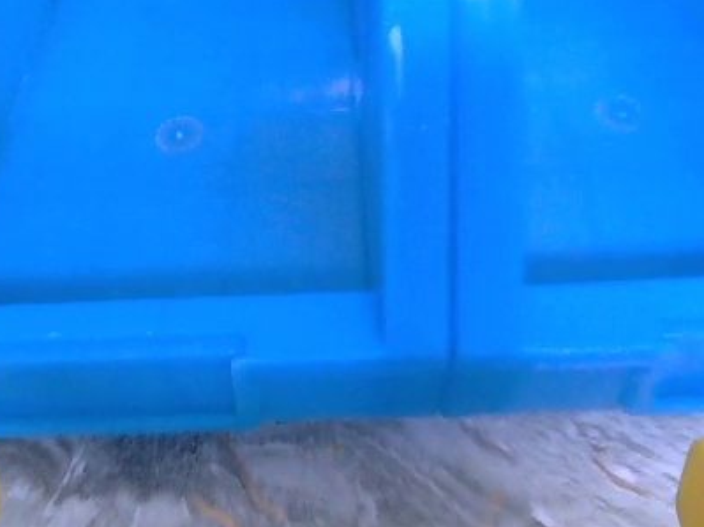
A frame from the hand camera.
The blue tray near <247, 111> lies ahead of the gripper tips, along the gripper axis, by 17 cm.
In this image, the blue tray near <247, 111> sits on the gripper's left.
